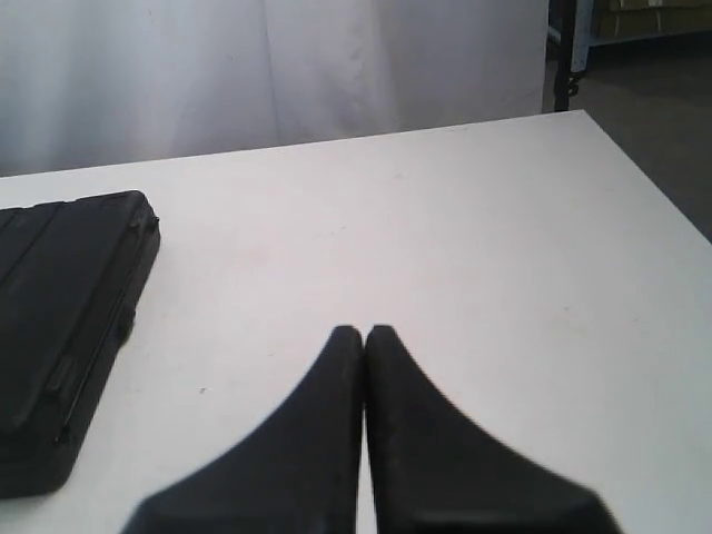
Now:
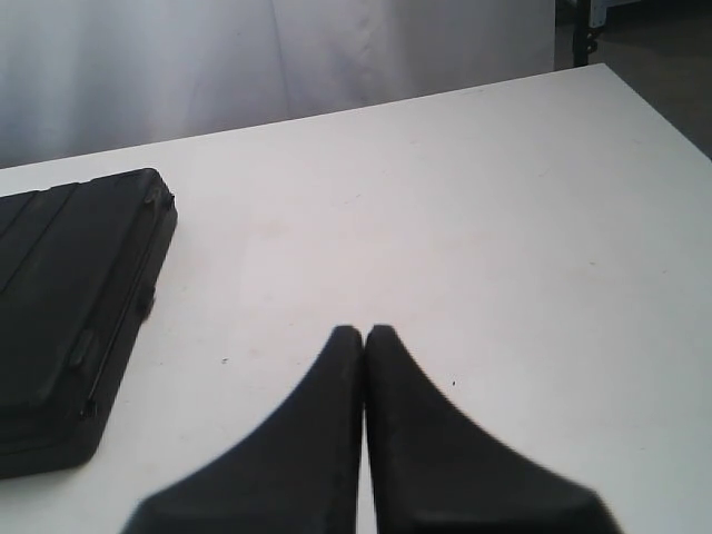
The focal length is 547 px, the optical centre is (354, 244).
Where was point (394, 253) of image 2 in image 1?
[377, 286]
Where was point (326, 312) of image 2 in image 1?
[307, 344]
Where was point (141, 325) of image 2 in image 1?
[119, 350]
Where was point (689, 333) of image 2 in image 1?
[659, 381]
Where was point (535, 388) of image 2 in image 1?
[510, 431]
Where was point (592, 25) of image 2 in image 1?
[574, 66]
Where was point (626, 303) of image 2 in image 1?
[600, 348]
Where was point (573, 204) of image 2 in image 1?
[552, 246]
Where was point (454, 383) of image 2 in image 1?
hidden
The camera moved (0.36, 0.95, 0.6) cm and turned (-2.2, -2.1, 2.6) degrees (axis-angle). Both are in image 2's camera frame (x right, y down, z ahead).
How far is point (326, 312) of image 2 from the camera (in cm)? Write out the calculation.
In image 1: (307, 344)
Lens distortion: small
With the camera's turn undone = (307, 344) rotated by (2.2, 2.1, -2.6) degrees = (331, 324)
Disparity in y = 324 − 312 = 12 px
Pixels from centre = 324 − 244 = 80 px
Depth = (focal length × move down − pixels from centre × move ahead) / disparity = (547 × 0.95 − 80 × 0.6) / 12 = (519.65 − 48) / 12 = 471.65 / 12 = 39.3 cm
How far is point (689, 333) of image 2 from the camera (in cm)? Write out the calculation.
In image 1: (659, 381)
Lens distortion: small
With the camera's turn undone = (659, 381) rotated by (2.2, 2.1, -2.6) degrees = (689, 347)
Disparity in y = 347 − 333 = 14 px
Pixels from centre = 347 − 244 = 103 px
Depth = (focal length × move down − pixels from centre × move ahead) / disparity = (547 × 0.95 − 103 × 0.6) / 14 = (519.65 − 61.8) / 14 = 457.85 / 14 = 32.7 cm
